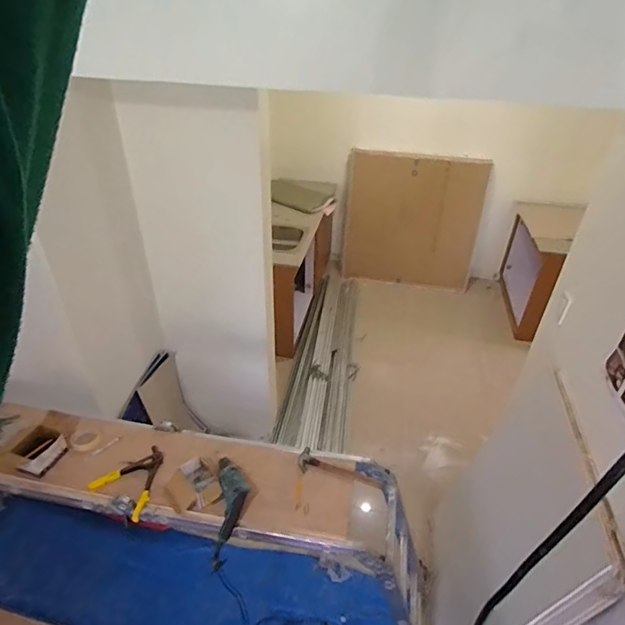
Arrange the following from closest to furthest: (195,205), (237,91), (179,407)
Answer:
(237,91) → (195,205) → (179,407)

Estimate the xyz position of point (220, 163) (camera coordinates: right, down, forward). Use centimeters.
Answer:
(-42.7, -69.1, 210.0)

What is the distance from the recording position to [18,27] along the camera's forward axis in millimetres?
132

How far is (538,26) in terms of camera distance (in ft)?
3.38

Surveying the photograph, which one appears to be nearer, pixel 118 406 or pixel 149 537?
pixel 118 406

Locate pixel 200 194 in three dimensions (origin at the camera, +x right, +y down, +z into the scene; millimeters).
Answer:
(-546, -575, 2216)

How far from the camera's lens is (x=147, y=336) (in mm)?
2155

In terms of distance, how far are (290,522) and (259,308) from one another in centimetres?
124.9

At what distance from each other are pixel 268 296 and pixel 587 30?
182.0cm

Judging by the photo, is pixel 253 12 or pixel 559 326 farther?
pixel 559 326

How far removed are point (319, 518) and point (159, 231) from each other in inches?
61.58

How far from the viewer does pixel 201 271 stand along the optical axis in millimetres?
2459

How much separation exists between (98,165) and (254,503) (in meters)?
1.44

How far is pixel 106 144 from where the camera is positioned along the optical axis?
71.11 inches

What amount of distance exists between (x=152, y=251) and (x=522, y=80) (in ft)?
6.03

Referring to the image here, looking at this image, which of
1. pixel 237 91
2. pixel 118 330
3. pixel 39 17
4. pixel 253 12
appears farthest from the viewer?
pixel 118 330

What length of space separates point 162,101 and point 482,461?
2.26 meters

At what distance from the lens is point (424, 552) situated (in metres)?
2.42

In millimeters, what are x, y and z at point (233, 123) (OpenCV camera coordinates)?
(-342, -812, 1951)

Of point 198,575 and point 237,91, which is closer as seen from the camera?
point 237,91

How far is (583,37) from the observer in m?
1.00

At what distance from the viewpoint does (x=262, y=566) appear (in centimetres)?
227.0

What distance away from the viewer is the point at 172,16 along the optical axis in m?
1.23
